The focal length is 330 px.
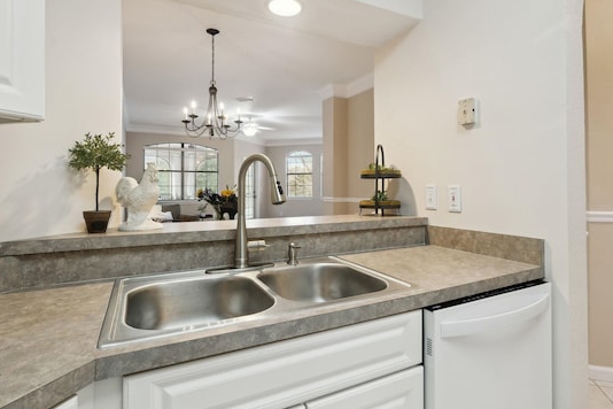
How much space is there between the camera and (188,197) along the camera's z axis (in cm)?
812

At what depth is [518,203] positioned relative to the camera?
52.1 inches

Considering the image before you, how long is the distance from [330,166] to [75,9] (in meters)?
3.65

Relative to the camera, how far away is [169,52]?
11.4ft

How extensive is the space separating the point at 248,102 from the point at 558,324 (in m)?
5.21

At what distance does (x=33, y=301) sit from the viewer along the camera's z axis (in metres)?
0.95

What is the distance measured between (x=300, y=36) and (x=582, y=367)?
2980mm

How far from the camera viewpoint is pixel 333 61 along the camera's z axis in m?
3.62

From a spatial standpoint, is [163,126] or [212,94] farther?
[163,126]

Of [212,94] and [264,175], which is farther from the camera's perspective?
[264,175]

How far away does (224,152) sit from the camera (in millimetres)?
8330

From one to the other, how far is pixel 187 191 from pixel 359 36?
22.9ft

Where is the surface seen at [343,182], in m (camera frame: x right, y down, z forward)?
(0.52, -0.32, 4.63)

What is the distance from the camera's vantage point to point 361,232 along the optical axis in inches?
63.7

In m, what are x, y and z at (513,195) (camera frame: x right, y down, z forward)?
(0.85, -0.04, 1.34)

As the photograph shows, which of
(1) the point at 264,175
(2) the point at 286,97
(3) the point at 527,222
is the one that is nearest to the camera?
(3) the point at 527,222

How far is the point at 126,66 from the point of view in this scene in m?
3.85

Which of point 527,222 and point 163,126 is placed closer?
point 527,222

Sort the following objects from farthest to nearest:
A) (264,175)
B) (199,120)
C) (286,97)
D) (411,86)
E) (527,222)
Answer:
1. (264,175)
2. (199,120)
3. (286,97)
4. (411,86)
5. (527,222)

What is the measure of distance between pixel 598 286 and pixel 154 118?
7159 millimetres

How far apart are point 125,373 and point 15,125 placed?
89cm

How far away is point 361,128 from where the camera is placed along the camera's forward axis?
4.44 metres

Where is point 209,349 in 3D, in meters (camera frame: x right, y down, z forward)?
(-0.20, 0.31, 0.73)
